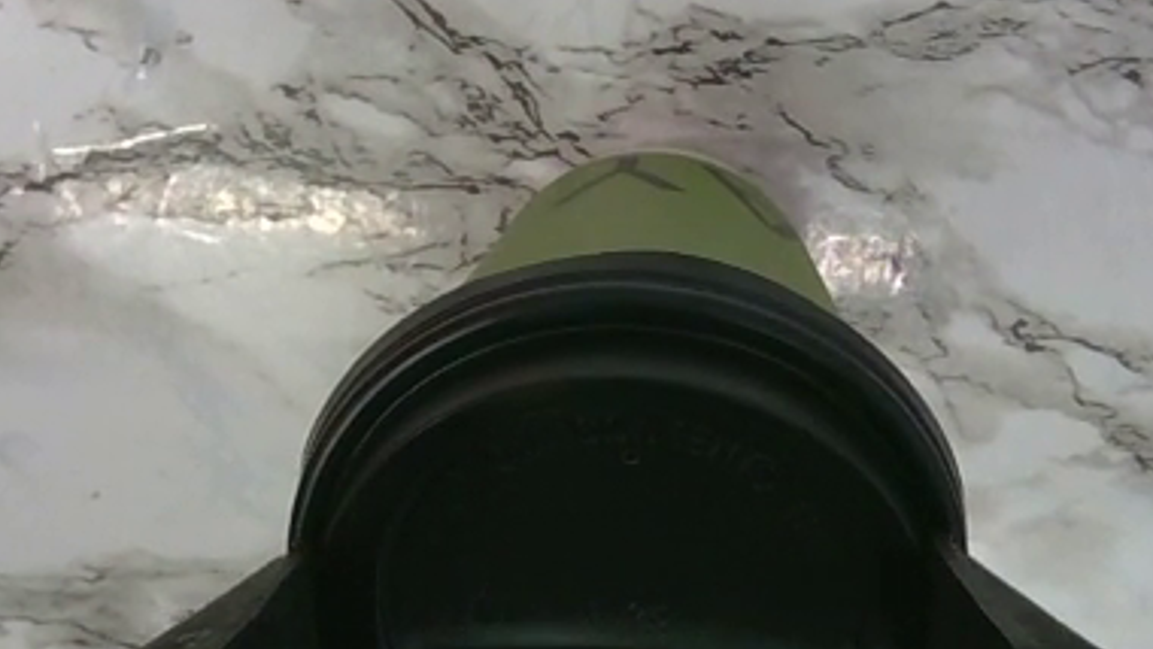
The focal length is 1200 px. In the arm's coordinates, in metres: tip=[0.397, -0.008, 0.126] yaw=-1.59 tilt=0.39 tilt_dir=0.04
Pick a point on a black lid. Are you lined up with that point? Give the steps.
Black lid: pixel (623, 498)
Going straight down, the gripper lands at: (627, 579)
Offset right in the image: about 0.000 m
Offset up in the image: about 0.014 m
Image right, in the arm's axes = (cos(yaw), sin(yaw)) = (cos(-1.59), sin(-1.59)) = (-0.019, -1.000)
Image up, in the arm's axes = (-sin(yaw), cos(yaw)) = (1.000, -0.019)
Move = offset right * image right + offset up * image up = 0.000 * (-0.019, -1.000) + 0.014 * (1.000, -0.019) = (0.014, 0.000) m
Goal = tip + move = (0.397, -0.008) + (0.014, 0.000) = (0.411, -0.008) m
Length of the move = sqrt(0.014^2 + 0.000^2) = 0.014 m
Lined up (within 0.02 m)? 0.014 < 0.02, so yes
